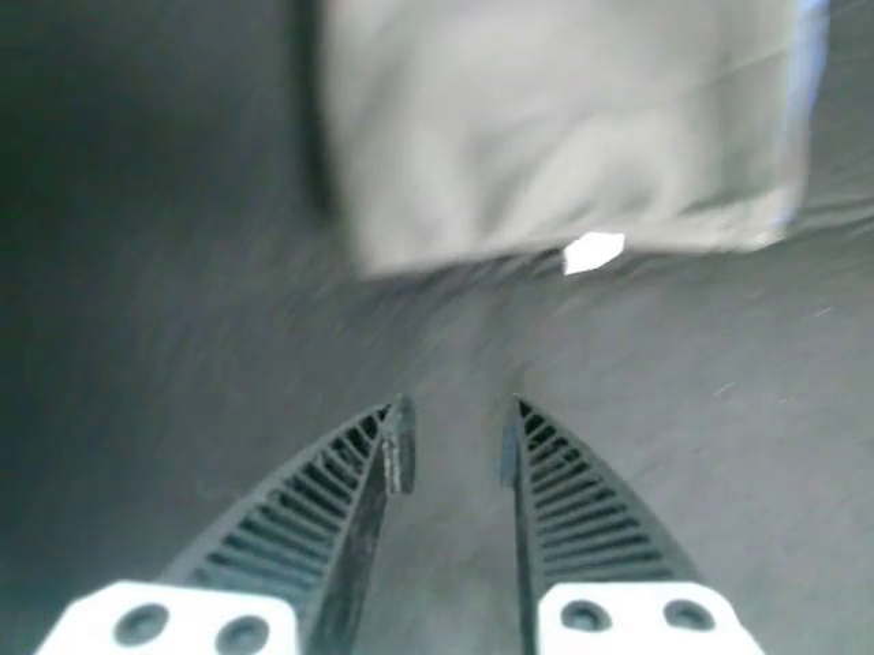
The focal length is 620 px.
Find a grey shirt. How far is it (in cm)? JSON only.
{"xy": [561, 123], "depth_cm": 23.4}
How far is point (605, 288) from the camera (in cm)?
26.9
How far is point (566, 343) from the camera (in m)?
0.272
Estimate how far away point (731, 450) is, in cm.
27.7
